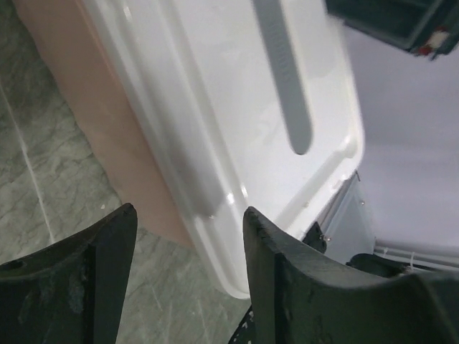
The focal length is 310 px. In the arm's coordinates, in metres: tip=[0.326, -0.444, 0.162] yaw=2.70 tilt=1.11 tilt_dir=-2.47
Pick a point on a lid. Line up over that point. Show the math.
Lid: at (184, 44)
Going straight down, the gripper lands at: (73, 198)
Gap right in the picture ~ -0.005 m (measured in the arm's xy plane; from this camera angle, the point appears right of the landing spot)
Gap up in the picture ~ 0.080 m
Picture right, in the arm's axes = (cos(yaw), sin(yaw)) = (cos(2.70), sin(2.70)) = (-0.904, 0.427)
Picture up, in the arm's axes = (-sin(yaw), cos(yaw)) = (-0.427, -0.904)
Move = gap right * picture right + gap up * picture up = -0.005 * (-0.904, 0.427) + 0.080 * (-0.427, -0.904) = (-0.030, -0.074) m
Target = tip + move = (0.326, -0.444) + (-0.030, -0.074) = (0.296, -0.518) m
Length of the move = sqrt((-0.030)**2 + (-0.074)**2) = 0.080 m
Lined up before moving (within 0.02 m)? 0.080 >= 0.02, so no
